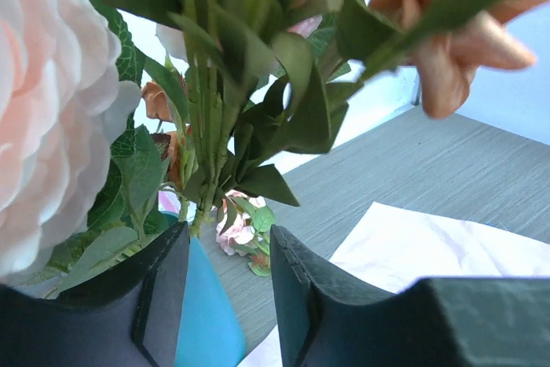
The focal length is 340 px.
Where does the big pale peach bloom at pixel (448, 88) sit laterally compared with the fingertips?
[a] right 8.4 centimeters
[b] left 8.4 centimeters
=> [a] right 8.4 centimeters
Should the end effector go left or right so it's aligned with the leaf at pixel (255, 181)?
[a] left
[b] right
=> [b] right
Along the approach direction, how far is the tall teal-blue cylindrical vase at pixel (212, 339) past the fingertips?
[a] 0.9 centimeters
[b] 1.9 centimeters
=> [b] 1.9 centimeters
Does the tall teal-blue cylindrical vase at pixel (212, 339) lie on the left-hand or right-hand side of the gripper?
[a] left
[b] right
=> [a] left
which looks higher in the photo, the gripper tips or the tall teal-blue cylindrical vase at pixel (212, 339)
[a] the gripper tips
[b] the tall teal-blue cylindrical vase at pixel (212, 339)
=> [a] the gripper tips
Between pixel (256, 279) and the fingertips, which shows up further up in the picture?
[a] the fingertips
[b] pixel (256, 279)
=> [a] the fingertips
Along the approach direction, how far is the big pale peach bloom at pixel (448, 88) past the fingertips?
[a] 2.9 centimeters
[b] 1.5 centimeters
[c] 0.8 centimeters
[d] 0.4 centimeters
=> [a] 2.9 centimeters
